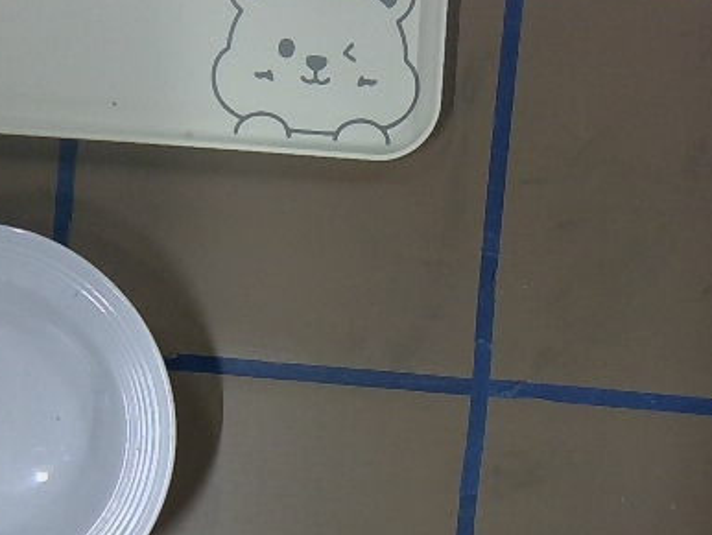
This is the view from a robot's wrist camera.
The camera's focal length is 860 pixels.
[INFO] real distance the point at (421, 166) to the point at (281, 225): 87 mm
[INFO] the point at (587, 37) observed depth: 487 mm
[INFO] the point at (535, 100) to the point at (521, 166) straight line: 38 mm
[INFO] measured distance the point at (622, 48) to the point at (587, 37): 21 mm
[INFO] the point at (421, 166) range from camera: 492 mm
[INFO] estimated depth of the point at (521, 166): 488 mm
[INFO] camera depth of the point at (281, 225): 496 mm
